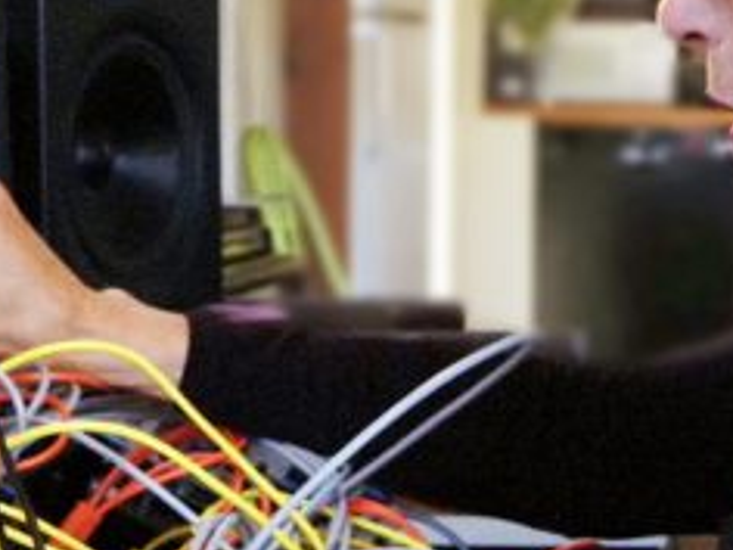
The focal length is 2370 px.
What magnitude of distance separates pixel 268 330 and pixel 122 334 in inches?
3.3

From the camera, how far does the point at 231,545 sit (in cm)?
107

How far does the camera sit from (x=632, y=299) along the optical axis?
6769mm

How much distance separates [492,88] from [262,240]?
515 cm

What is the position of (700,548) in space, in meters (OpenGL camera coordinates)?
(0.18, -0.15, -1.30)

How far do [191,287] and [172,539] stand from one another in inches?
16.3

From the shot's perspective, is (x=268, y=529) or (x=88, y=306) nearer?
(x=268, y=529)

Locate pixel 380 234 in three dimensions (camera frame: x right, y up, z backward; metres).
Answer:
(0.04, 0.11, -6.28)

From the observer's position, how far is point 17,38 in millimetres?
1426

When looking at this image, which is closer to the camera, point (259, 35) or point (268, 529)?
point (268, 529)

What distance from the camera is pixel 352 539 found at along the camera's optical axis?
3.63ft

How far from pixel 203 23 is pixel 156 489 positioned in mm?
582

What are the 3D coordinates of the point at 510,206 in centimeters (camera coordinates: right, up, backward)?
(42, 20, -686)

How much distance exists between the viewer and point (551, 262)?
6847 mm

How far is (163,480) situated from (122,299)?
0.16 meters

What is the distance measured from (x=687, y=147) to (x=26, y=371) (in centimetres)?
554

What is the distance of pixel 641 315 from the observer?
6.75m

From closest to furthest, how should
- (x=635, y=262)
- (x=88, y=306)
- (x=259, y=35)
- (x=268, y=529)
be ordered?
1. (x=268, y=529)
2. (x=88, y=306)
3. (x=259, y=35)
4. (x=635, y=262)

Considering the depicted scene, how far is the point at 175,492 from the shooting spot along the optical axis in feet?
3.71

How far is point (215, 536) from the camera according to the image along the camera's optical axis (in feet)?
3.31

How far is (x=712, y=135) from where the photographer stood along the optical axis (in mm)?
6450

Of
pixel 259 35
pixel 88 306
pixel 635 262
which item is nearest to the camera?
pixel 88 306

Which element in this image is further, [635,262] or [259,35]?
[635,262]
